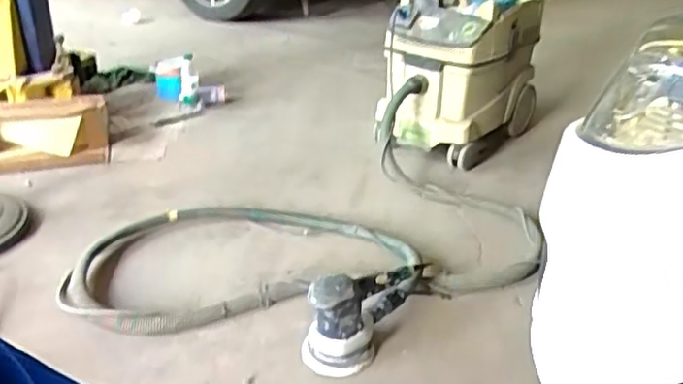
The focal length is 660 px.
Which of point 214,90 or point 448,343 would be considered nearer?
point 448,343

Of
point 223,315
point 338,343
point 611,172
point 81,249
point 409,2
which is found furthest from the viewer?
point 409,2

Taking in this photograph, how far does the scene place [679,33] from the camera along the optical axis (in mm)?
734

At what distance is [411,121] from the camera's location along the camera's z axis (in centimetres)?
228.8

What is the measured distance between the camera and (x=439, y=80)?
2163 mm

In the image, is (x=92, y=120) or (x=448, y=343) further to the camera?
(x=92, y=120)

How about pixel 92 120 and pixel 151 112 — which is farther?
pixel 151 112

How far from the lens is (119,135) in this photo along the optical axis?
2.535 metres

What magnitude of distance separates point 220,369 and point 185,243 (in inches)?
17.69

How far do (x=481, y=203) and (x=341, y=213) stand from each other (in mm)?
438

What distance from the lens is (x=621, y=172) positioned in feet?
2.958

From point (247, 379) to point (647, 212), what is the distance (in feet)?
2.716

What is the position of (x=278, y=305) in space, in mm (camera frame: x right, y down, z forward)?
(-144, 263, 1509)

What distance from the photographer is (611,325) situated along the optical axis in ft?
3.289

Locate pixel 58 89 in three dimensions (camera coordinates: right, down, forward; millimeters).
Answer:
(-1038, -376, 2405)

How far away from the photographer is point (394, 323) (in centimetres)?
146.1

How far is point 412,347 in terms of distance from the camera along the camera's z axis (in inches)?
56.28

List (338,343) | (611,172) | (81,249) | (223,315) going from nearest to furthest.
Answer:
(611,172), (338,343), (223,315), (81,249)

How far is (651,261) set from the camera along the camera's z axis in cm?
95.0

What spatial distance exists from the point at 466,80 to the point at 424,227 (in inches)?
21.02

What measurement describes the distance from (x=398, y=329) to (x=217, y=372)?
41.0 centimetres

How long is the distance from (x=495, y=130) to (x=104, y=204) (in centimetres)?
148.3

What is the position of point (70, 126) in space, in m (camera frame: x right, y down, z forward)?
(-0.970, -0.234, 2.345)
